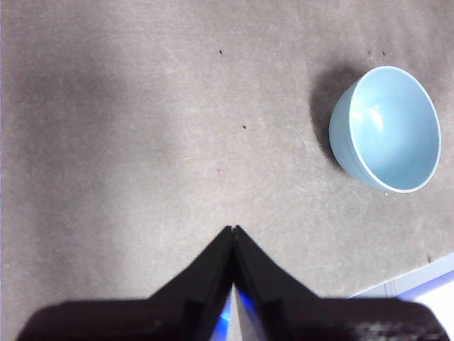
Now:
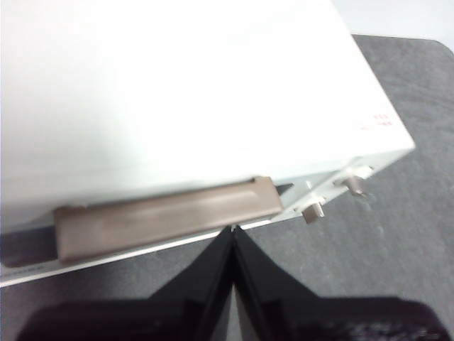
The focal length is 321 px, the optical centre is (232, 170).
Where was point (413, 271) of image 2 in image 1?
[434, 29]
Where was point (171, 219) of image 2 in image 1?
out of view
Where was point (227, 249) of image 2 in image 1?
on the gripper
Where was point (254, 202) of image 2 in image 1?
out of view
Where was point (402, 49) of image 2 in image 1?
out of view
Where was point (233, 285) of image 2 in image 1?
on the gripper
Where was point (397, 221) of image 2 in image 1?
out of view
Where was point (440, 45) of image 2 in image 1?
out of view
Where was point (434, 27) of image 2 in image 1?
out of view
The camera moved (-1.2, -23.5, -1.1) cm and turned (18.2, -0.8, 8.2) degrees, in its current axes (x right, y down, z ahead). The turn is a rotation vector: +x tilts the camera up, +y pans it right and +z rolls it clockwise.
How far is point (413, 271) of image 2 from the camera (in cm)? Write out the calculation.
In image 1: (434, 29)
Lens distortion: small
With the camera's turn undone = (434, 29) rotated by (-18.2, 0.8, -8.2) degrees = (408, 114)
Disparity in y = 114 − 271 = -157 px
Pixels from centre = 114 − 170 = -56 px
Depth = (focal length × move down − pixels from centre × move ahead) / disparity = (321 × (-23.5) − (-56) × (-1.1)) / (-157) = (-7543.5 − 61.6) / (-157) = -7605.1 / (-157) = 48.4 cm
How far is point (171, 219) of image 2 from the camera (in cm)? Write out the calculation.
In image 1: out of view, so can't triangulate
Depth ≈ 19.6 cm
